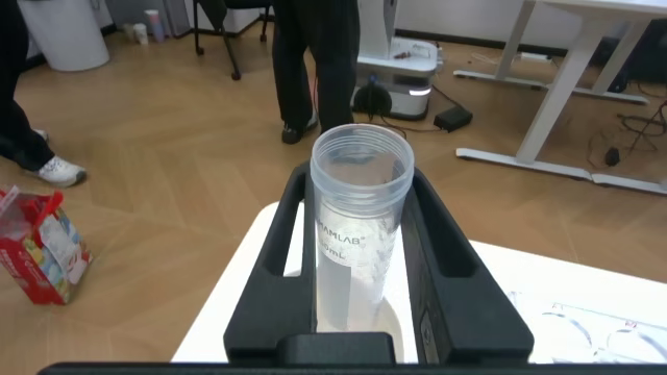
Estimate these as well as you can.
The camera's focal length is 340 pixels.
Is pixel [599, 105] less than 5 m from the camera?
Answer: Yep.
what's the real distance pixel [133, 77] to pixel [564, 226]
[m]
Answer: 2.45
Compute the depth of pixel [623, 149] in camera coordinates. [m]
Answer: 1.71
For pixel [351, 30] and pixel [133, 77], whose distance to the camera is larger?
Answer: pixel [133, 77]
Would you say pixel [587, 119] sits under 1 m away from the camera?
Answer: Nope.
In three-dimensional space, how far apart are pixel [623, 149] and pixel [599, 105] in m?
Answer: 0.48
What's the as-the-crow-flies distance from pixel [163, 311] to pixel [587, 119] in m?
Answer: 2.32
